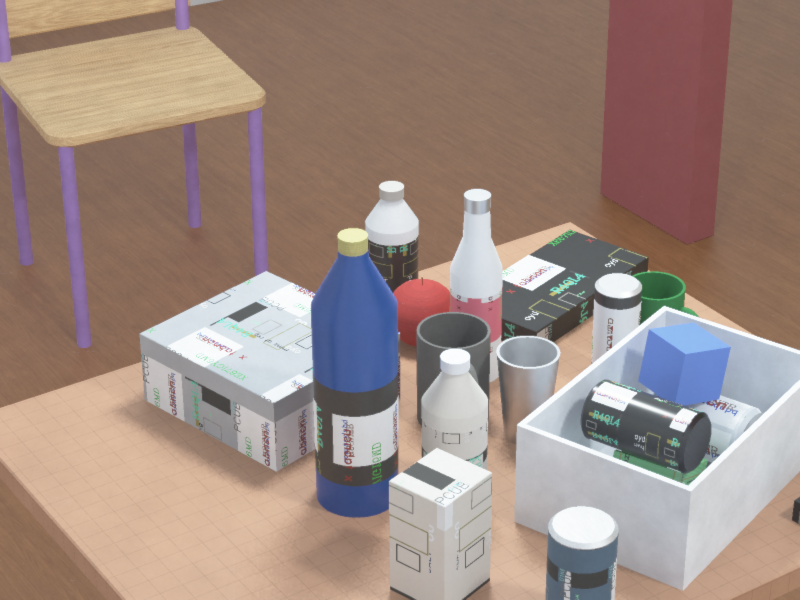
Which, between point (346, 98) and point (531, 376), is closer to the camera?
point (531, 376)

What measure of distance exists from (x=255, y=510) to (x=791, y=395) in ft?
1.880

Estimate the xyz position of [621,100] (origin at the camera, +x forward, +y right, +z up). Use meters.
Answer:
(4.334, 0.479, 0.431)

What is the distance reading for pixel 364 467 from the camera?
6.792ft

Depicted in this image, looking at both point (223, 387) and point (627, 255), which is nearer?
point (223, 387)

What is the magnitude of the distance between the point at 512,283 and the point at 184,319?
0.430 metres

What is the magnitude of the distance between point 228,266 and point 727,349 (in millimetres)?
2202

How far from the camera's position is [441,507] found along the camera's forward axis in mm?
1894

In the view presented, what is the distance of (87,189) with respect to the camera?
4.536m

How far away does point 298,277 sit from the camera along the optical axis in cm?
417.1

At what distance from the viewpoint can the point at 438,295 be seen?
93.22 inches

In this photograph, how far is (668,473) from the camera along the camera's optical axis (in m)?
2.057

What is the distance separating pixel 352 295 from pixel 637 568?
0.397 meters

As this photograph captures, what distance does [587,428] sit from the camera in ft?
6.819

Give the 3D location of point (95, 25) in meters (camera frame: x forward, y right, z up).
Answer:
(5.405, -0.821, 0.740)

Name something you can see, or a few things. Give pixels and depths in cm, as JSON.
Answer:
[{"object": "bottle", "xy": [355, 383], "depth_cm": 201.9}]

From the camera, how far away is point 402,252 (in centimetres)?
243.6

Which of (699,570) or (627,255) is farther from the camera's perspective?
(627,255)
